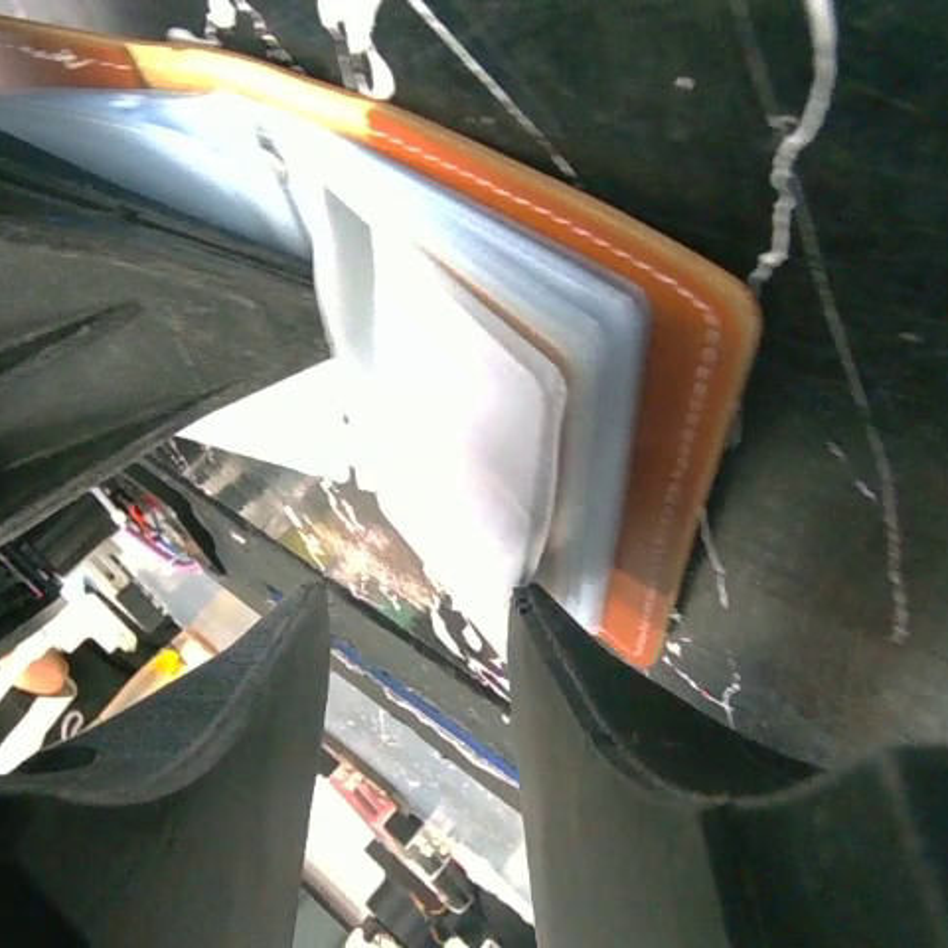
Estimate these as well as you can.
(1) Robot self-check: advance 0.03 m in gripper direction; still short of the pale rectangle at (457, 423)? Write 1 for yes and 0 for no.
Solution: 0
